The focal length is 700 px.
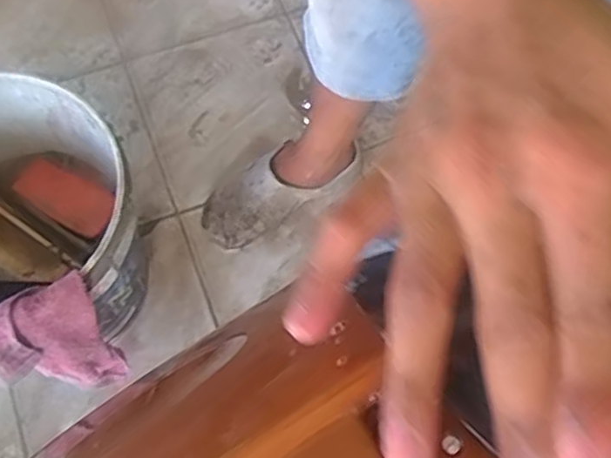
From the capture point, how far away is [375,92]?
33.54 inches

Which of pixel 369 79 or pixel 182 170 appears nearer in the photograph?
pixel 369 79

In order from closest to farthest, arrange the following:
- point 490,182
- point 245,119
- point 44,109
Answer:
1. point 490,182
2. point 44,109
3. point 245,119

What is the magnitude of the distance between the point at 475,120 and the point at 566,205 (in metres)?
0.04

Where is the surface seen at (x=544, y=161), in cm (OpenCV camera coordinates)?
(6.6, -1.9, 19.5)

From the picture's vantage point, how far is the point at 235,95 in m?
1.20

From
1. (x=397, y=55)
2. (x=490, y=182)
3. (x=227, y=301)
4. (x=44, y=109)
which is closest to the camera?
(x=490, y=182)

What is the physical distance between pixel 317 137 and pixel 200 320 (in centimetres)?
32.9

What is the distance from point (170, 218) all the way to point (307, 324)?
91.2 cm

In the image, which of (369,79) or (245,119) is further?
(245,119)

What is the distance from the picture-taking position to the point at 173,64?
1221mm

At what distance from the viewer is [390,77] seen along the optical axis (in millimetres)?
824

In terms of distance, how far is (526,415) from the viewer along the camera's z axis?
0.19 m

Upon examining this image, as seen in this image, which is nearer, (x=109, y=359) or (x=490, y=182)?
(x=490, y=182)

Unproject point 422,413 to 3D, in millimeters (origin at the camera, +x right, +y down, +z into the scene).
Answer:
(34, 53, 203)

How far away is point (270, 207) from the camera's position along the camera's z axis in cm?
105.7

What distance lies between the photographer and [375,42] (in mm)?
755

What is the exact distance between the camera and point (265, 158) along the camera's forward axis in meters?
1.08

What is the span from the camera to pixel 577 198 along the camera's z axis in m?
0.19

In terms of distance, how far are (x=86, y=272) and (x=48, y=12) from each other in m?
0.74

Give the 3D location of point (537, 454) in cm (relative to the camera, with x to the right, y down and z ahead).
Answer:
(6.2, 6.0, 19.0)

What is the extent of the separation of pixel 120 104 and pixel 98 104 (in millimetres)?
36

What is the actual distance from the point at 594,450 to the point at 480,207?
70mm
